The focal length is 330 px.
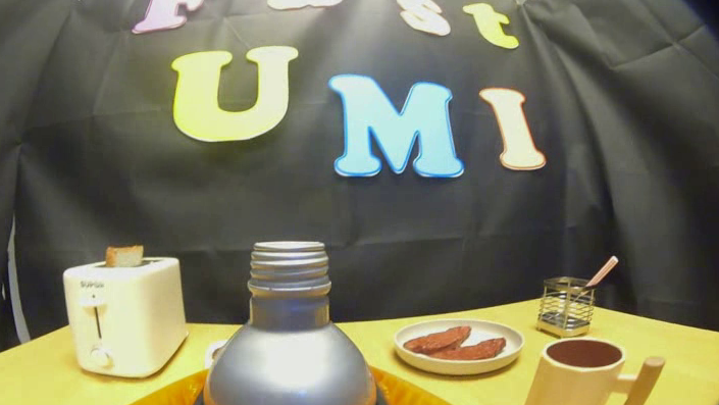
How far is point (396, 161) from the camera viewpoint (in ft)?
2.440

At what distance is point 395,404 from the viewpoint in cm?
10.1

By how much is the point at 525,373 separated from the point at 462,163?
581mm

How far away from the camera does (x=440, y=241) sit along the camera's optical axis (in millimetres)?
738

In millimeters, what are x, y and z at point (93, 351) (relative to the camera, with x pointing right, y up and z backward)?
(-301, -193, -257)

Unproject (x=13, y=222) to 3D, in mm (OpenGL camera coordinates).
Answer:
(-829, -22, -485)

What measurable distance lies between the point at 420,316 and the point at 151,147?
732 millimetres

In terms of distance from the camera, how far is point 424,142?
0.775 meters

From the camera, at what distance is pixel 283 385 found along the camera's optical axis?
0.083 meters

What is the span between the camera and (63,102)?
572 millimetres

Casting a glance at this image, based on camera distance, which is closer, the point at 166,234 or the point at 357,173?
the point at 166,234

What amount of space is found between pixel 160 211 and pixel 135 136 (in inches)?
8.44

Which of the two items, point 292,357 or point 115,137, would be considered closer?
point 292,357

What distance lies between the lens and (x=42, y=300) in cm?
48.4

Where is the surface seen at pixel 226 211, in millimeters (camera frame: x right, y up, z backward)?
(-265, -18, -634)

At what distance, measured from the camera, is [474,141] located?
81.9 centimetres

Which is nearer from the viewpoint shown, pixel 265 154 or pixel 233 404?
pixel 233 404

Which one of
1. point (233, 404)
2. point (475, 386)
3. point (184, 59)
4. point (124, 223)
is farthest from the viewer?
point (184, 59)

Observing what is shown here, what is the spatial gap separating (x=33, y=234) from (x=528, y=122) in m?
1.377

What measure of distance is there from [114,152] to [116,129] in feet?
0.224

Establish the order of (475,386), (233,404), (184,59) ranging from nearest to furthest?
1. (233,404)
2. (475,386)
3. (184,59)

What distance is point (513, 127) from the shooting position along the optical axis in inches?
34.34

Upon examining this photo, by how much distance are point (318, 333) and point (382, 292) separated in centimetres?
61.1
